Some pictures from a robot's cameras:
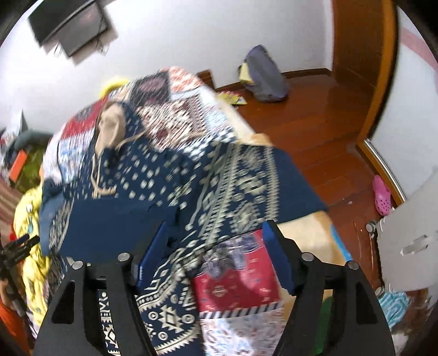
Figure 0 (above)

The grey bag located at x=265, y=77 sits 1.06 metres from the camera.
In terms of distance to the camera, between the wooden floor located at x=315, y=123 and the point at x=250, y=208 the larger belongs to the wooden floor located at x=315, y=123.
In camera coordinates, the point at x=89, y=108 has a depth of 0.55 metres.
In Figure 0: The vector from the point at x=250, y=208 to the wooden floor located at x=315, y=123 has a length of 1.07 metres.
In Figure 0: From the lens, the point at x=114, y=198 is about 0.27 metres away.
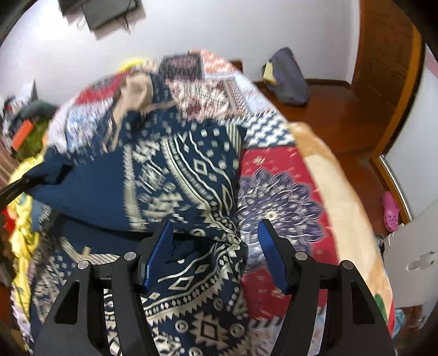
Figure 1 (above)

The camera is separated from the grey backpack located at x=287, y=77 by 1.00 metres.
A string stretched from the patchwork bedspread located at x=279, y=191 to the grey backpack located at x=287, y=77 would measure 1.23 metres.
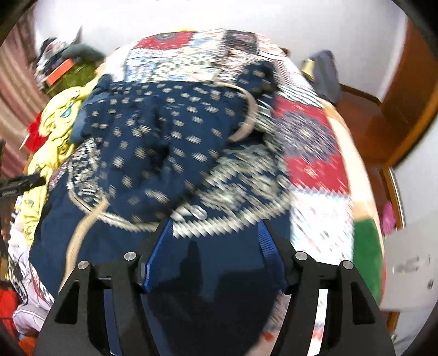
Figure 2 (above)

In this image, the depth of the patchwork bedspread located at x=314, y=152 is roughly 0.20 metres.
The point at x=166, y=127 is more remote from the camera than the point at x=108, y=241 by 0.07 metres.
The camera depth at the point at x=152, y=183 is 0.18 metres.
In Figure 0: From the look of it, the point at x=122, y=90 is 0.55 metres from the camera.
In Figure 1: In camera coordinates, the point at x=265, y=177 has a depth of 0.19 metres.
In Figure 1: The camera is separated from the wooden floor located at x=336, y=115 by 1.00 metres.
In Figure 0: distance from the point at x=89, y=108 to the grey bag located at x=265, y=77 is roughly 1.17 metres
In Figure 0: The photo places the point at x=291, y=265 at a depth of 0.07 metres.
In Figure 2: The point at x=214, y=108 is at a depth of 0.22 metres.
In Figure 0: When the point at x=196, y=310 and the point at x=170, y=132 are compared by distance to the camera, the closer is the point at x=196, y=310.
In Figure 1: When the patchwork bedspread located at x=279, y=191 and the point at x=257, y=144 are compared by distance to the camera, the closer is the patchwork bedspread located at x=279, y=191.
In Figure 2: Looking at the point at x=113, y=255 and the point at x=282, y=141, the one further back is the point at x=282, y=141.
